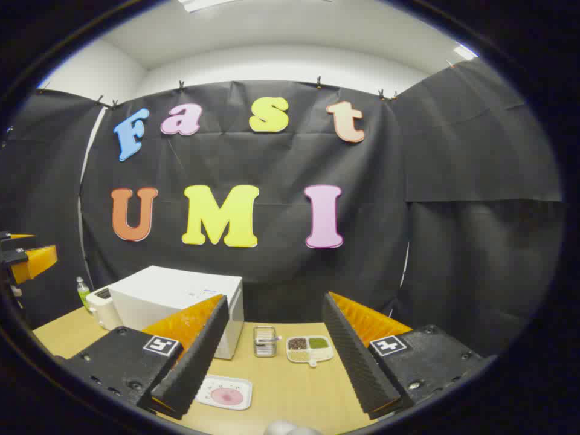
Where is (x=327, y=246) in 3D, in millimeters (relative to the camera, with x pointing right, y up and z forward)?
(165, -142, 837)

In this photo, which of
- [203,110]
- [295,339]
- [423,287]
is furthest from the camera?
[203,110]

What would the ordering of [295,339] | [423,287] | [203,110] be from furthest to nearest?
1. [203,110]
2. [423,287]
3. [295,339]

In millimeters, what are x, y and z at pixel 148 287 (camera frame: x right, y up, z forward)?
(-449, -255, 462)

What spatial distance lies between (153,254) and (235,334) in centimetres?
57.0

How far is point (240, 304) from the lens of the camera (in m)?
0.630

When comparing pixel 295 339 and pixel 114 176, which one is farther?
pixel 114 176

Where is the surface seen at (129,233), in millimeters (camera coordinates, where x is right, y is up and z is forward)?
(-780, -84, 709)

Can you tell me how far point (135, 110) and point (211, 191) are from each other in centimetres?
85.3

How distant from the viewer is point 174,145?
0.780m

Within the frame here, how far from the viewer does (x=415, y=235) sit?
79.1 cm

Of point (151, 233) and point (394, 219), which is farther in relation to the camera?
point (394, 219)

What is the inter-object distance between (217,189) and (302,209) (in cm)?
39.2

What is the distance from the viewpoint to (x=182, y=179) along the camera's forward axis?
79.1 centimetres

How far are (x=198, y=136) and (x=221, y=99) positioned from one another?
291 mm

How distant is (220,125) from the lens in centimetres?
83.5

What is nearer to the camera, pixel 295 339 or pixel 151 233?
pixel 295 339

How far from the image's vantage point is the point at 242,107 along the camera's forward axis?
0.846 meters

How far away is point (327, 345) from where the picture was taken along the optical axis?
0.522 metres

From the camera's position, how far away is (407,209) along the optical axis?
0.870 metres

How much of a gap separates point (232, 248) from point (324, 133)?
0.759m

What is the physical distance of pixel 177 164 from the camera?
78.8 cm

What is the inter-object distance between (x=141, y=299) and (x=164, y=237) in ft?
1.400
